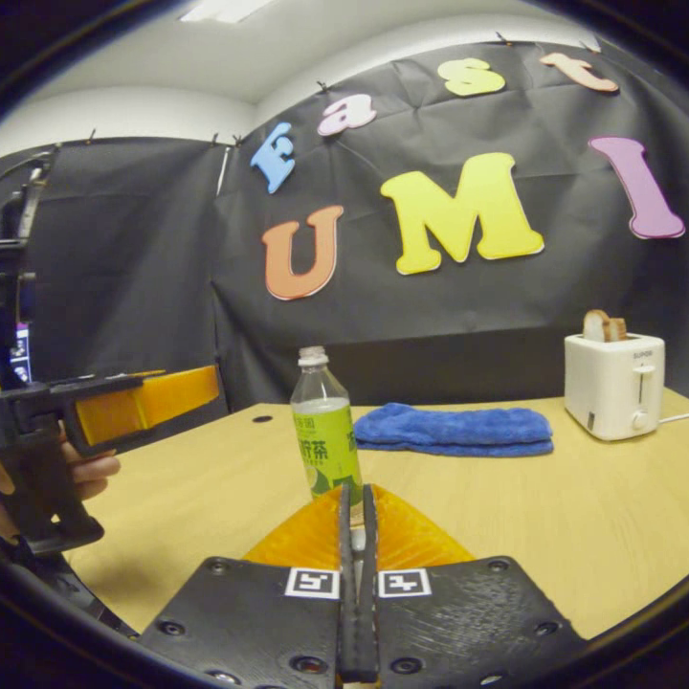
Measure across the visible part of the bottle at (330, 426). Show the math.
Physical span ~ 5.2 cm
Edges: (297, 431), (351, 423)
Apparent span = sqrt((351 - 297)**2 + (431 - 423)**2) = 55 px
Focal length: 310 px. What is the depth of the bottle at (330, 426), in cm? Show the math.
Depth = focal length * physical span / apparent span = 310 * 5.2 / 55 = 29.3 cm
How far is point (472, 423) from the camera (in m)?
0.452
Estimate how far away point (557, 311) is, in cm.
52.5
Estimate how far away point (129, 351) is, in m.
0.912
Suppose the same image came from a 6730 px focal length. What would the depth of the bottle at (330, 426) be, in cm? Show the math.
Depth = focal length * physical span / apparent span = 6730 * 5.2 / 55 = 636.3 cm
